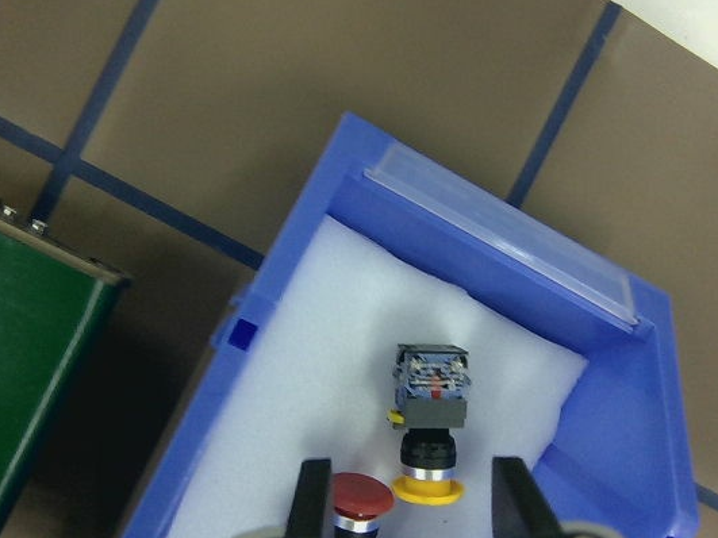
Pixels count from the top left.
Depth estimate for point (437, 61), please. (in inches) About 14.5 inches.
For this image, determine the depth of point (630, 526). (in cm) About 27.0 centimeters.
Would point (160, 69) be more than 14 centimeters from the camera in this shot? Yes.
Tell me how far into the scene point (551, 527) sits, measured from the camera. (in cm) About 12.1 centimeters.
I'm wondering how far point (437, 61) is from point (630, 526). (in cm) About 26.2 centimeters.
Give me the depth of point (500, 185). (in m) About 0.376 meters.
